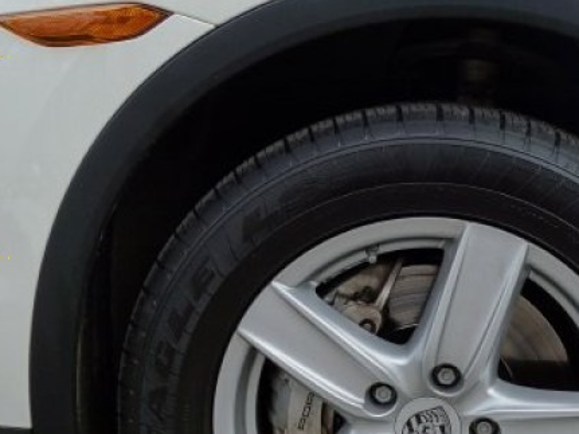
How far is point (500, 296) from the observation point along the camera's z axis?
1.50 metres

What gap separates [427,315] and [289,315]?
8.1 inches

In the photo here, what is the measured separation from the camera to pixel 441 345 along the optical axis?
4.97 ft

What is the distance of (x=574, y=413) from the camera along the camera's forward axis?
149 centimetres

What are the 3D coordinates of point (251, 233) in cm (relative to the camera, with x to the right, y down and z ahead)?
(-5, 2, 153)

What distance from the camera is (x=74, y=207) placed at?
1568 mm

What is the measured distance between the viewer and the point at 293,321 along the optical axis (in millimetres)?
1544

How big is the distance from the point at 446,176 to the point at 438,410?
1.14ft

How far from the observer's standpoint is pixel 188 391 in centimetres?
156

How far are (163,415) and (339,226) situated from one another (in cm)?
39

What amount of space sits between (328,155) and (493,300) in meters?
0.32

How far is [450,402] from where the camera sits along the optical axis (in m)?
1.52

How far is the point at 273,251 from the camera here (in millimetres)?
1533

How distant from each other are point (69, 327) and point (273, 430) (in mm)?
363

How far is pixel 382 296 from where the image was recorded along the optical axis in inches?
65.6

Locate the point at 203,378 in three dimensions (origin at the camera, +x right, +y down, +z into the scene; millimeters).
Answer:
(-127, 241, 1563)

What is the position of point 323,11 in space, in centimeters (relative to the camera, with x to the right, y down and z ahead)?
(5, -29, 149)

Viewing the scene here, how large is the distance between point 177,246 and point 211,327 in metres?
0.13
